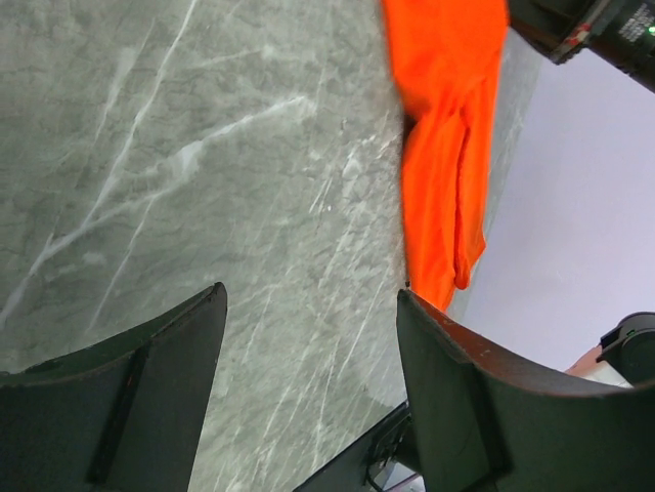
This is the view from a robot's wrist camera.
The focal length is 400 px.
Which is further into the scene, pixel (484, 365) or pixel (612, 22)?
pixel (612, 22)
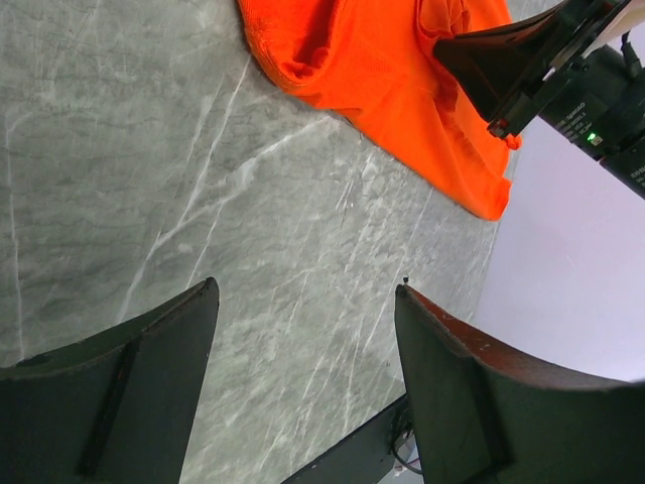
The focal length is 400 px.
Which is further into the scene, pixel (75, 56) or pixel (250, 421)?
pixel (250, 421)
